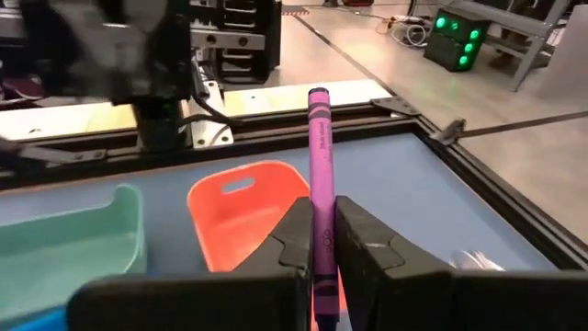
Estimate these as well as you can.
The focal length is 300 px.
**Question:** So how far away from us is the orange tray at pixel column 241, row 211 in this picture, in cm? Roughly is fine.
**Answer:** It's 31 cm away.

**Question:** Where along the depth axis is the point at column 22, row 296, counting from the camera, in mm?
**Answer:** The depth is 239 mm.

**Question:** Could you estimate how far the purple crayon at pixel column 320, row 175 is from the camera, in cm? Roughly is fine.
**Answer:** Looks like 10 cm.

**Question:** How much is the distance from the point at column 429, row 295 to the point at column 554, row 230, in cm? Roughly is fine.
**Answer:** approx 37 cm

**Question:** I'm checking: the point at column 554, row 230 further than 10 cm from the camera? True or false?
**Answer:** true

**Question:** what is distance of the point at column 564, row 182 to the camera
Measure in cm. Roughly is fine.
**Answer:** Depth: 168 cm.

